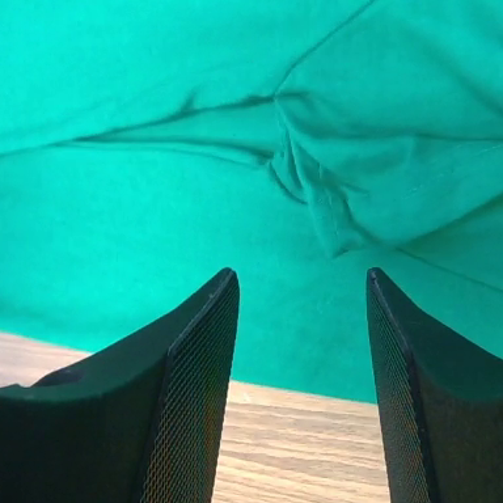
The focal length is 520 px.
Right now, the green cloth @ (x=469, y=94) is 0.086 metres from the gripper tips.
